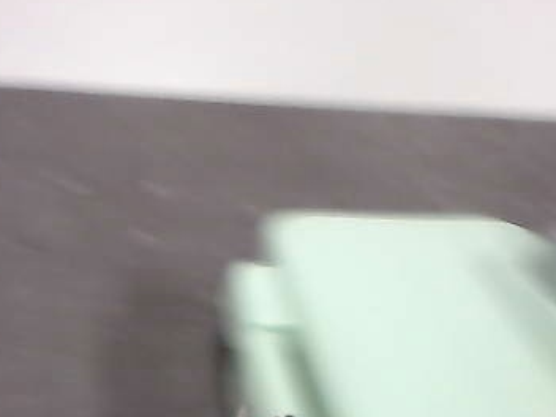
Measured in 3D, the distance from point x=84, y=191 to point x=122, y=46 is 20.7 cm.
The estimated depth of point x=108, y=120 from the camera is 67.1 cm.
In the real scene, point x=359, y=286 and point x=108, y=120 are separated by 39.7 cm, point to point.
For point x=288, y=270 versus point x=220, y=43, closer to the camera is point x=288, y=270.
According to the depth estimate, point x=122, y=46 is 70.7 cm from the camera.
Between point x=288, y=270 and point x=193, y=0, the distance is 42.4 cm.
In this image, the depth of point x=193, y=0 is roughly 70.0 cm.
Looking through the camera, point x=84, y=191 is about 55.7 cm away.
